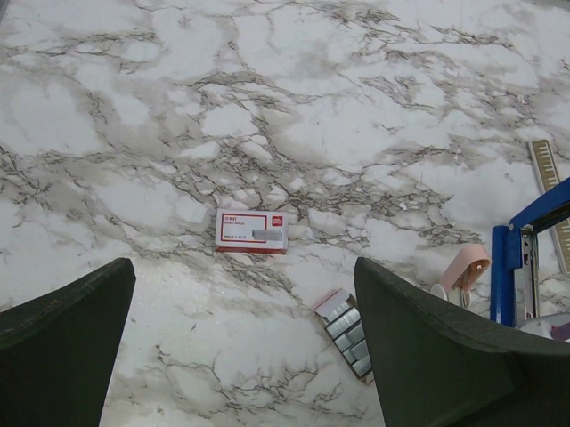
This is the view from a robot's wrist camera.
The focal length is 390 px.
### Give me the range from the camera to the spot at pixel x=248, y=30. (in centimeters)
The spot at pixel x=248, y=30 sits about 43.7 cm away.

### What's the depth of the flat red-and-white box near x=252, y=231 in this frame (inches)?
Around 14.3 in.

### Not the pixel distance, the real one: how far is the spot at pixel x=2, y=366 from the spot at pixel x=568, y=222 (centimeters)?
About 49.3 cm.

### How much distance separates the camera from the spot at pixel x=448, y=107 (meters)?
Approximately 0.446 m.

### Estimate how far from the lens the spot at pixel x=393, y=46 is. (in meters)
About 0.458 m from the camera.

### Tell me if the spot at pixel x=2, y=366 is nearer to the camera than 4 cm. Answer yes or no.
no

